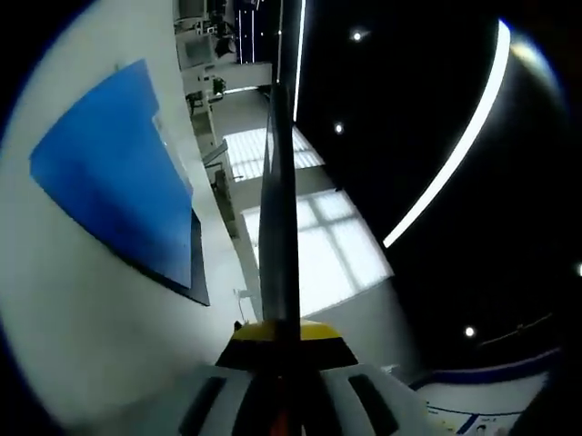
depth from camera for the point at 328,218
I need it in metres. 2.896 metres
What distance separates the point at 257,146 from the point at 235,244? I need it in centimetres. 247.6 centimetres
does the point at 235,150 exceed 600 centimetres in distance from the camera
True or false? false
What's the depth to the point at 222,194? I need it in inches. 108.1 inches
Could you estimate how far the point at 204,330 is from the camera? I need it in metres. 0.289 metres
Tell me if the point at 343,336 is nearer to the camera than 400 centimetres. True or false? true
